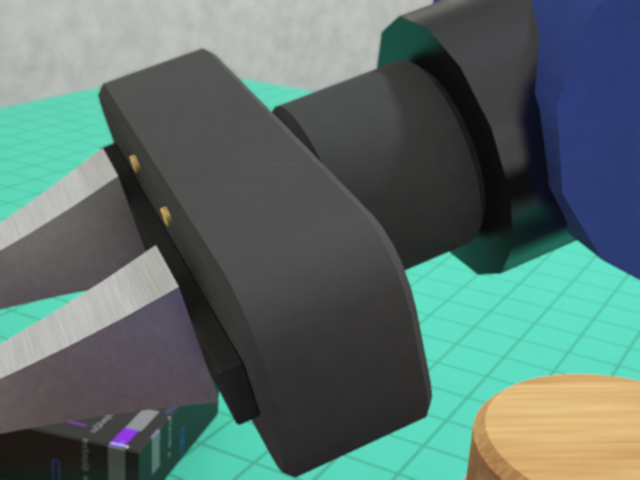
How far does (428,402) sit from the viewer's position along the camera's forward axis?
23.6 centimetres

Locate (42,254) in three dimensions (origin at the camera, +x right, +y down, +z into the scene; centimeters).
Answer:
(-7.9, 0.4, 29.0)

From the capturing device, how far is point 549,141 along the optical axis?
0.261m

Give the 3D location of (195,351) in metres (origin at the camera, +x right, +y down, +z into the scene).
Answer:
(-0.030, 0.027, 0.246)

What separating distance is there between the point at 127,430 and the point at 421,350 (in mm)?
217

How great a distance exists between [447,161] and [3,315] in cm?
37.6

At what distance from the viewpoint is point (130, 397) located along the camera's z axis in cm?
24.9

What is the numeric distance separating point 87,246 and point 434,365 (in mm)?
294

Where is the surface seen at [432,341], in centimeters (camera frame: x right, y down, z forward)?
(6.4, 5.7, 57.9)

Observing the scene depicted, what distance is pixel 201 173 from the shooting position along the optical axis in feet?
0.837

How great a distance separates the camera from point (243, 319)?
21.1 centimetres

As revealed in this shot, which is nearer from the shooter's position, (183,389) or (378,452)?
(183,389)

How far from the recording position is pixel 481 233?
0.294 m

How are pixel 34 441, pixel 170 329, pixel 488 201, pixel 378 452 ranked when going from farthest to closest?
1. pixel 378 452
2. pixel 34 441
3. pixel 488 201
4. pixel 170 329

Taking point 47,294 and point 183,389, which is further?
point 47,294

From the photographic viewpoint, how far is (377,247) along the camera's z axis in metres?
0.219

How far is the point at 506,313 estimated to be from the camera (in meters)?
0.624

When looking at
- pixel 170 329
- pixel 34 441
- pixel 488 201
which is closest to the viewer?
pixel 170 329

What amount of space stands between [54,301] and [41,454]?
0.196m

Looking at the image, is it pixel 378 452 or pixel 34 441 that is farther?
pixel 378 452

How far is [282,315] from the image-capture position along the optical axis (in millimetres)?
212

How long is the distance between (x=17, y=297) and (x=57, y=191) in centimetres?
3.3

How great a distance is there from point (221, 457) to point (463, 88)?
24.2 centimetres
